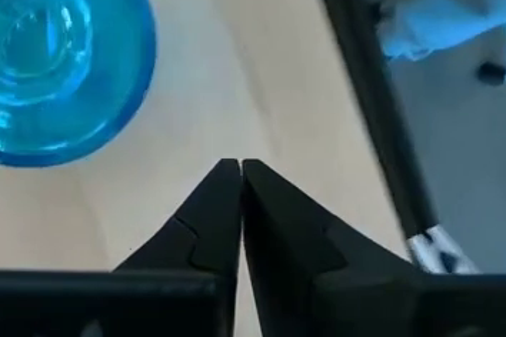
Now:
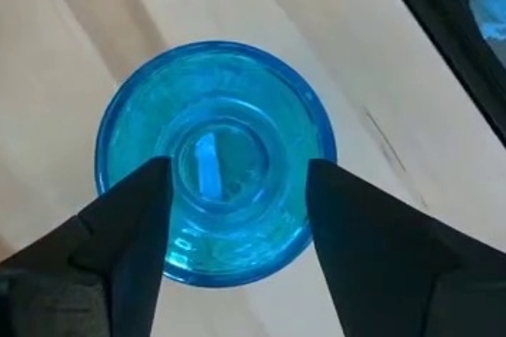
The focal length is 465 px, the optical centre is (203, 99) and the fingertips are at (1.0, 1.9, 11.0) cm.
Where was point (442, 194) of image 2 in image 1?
[294, 147]
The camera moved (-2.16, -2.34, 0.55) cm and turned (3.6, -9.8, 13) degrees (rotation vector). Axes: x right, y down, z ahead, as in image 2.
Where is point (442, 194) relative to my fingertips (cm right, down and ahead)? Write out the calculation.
Same point in image 1: (294, 147)
Lens distortion: small
With the camera's turn undone = (294, 147) rotated by (-3.6, 9.8, -13) degrees = (393, 147)
Disparity in x = 393 - 442 = -49 px
Pixels from centre = 393 - 203 = 190 px
Depth = (focal length * move right - pixels from centre * move ahead) / disparity = (465 * (-2.16) - 190 * 0.55) / (-49) = (-1004.4 - 104.5) / (-49) = -1108.9 / (-49) = 22.6 cm
Right of the camera ~ 11.7 cm
Down from the camera ~ 4.7 cm
From the fingertips = (right, down, depth) - fingertips = (11.7, 4.7, 22.6) - (1.0, 1.9, 11.0) = (10.7, 2.8, 11.6) cm
If I closed now, would that point be between the fingertips? no
